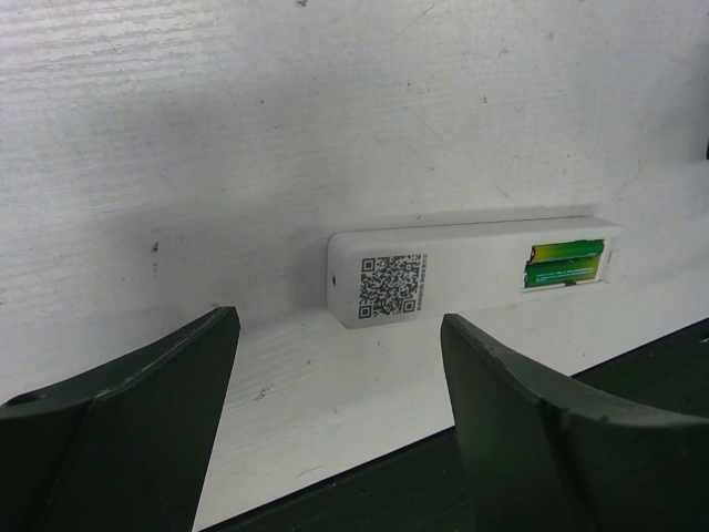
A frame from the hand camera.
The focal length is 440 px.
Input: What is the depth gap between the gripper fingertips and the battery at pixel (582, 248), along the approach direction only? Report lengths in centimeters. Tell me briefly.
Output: Around 6.0 cm to go.
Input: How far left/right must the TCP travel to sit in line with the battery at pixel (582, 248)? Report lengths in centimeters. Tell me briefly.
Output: Just about 11.4 cm to the right.
